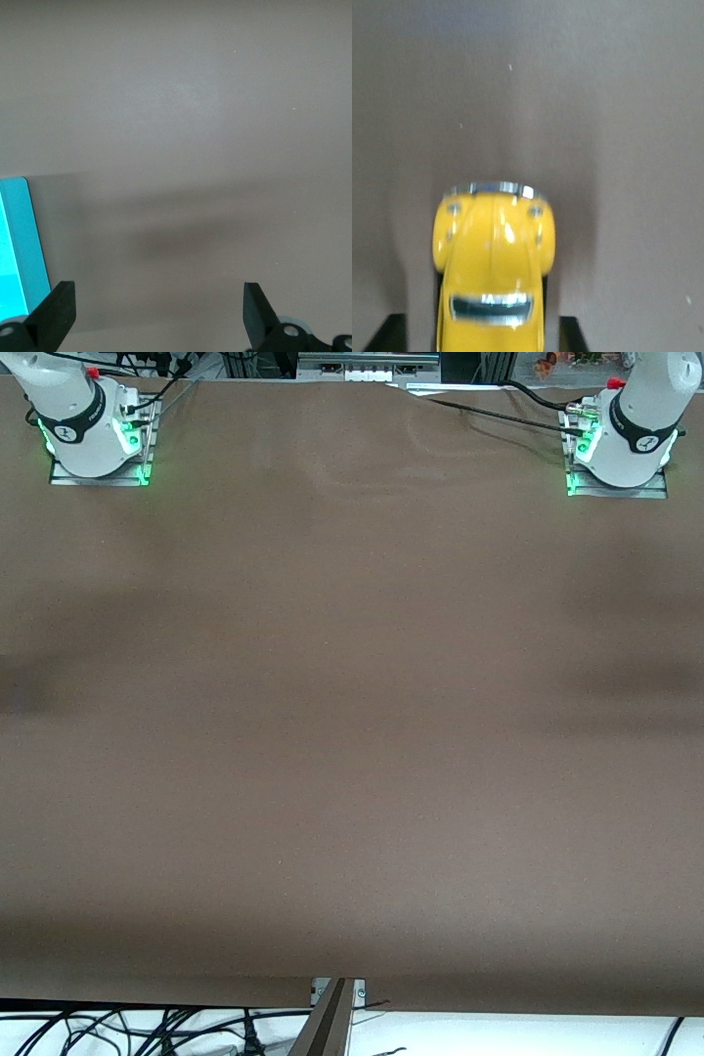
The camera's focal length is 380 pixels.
Question: Distance and direction, both horizontal and vertical, from the gripper's aim to the yellow beetle car at pixel 493,321? I need it in cm. Round it.
Answer: right: 0, up: 2

